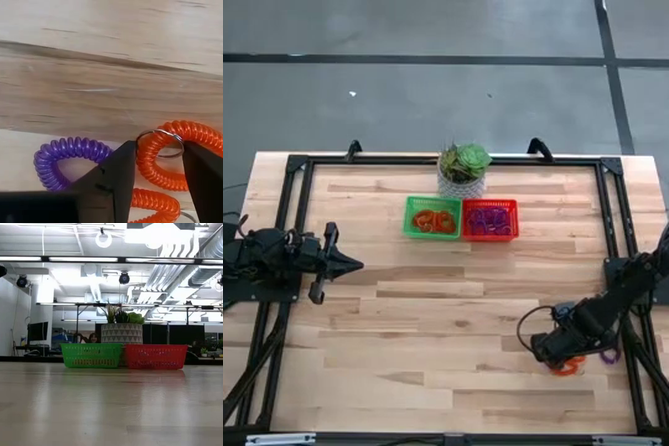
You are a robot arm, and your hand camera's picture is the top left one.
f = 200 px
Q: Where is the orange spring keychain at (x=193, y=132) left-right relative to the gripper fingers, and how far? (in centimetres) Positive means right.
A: 1.8
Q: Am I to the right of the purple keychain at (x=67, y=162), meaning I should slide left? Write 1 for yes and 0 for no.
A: 1
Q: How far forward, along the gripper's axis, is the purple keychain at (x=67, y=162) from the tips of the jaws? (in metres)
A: 0.006
